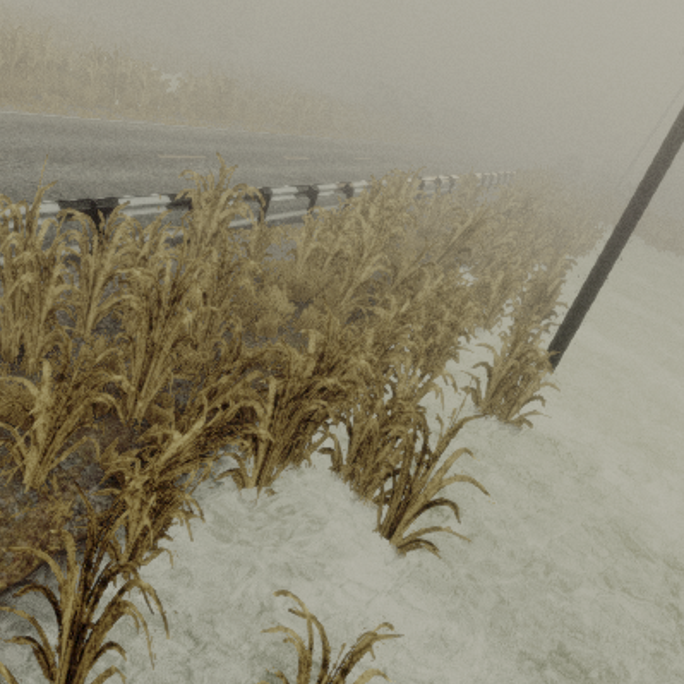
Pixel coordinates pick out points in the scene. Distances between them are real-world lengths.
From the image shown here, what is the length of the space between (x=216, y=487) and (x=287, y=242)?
6.65 metres

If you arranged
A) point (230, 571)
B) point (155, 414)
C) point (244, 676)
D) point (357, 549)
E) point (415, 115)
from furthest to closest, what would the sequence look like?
point (415, 115), point (357, 549), point (155, 414), point (230, 571), point (244, 676)

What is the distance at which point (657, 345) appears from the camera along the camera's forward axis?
1619 centimetres

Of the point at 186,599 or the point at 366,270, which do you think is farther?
the point at 366,270

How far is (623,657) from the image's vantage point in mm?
5694

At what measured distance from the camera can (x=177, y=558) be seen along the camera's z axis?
15.8ft

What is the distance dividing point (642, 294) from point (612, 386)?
11.9 m

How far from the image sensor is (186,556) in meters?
4.87

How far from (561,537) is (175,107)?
2063 cm

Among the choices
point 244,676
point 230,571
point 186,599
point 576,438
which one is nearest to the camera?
point 244,676

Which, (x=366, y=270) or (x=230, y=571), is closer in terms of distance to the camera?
(x=230, y=571)

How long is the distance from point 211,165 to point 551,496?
11.1m

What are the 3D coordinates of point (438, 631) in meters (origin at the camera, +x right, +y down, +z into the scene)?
(0.83, 2.51, 5.18)

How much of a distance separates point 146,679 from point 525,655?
328 centimetres

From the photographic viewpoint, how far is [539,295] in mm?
12024

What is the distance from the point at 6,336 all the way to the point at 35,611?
2679mm

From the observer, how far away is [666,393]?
12808mm

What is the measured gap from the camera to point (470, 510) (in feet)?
22.2

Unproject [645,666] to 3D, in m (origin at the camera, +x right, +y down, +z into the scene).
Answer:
(2.87, 3.03, 5.70)

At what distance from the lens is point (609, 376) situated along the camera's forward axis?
12.5 m

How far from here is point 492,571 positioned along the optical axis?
6.04m

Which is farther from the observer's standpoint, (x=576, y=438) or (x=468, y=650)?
(x=576, y=438)

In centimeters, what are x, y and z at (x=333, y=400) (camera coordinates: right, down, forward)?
(-9, 52, 529)
